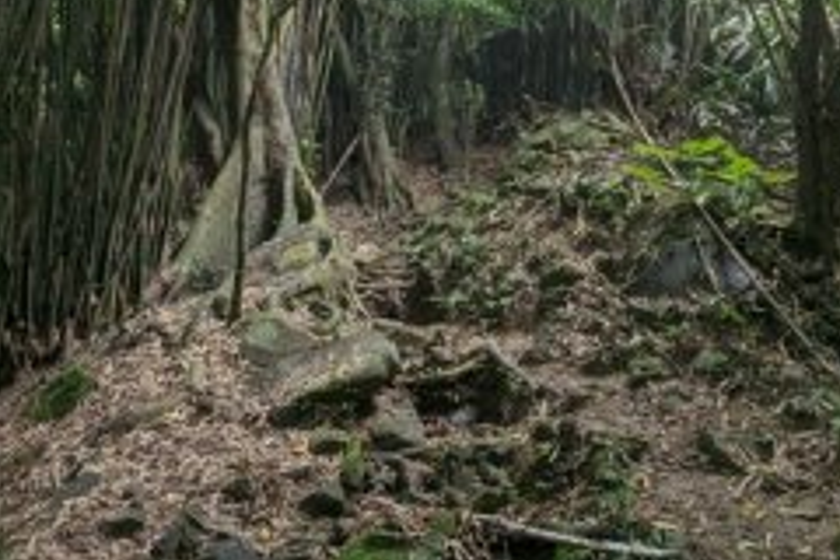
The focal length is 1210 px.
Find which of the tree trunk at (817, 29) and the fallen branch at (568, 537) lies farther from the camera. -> The tree trunk
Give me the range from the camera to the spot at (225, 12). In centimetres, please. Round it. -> 570 centimetres
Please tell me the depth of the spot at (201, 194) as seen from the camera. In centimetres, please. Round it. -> 562 centimetres
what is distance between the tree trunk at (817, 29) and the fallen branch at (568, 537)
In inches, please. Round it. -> 92 inches
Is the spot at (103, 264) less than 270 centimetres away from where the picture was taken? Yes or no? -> No
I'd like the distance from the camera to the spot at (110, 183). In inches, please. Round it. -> 193 inches
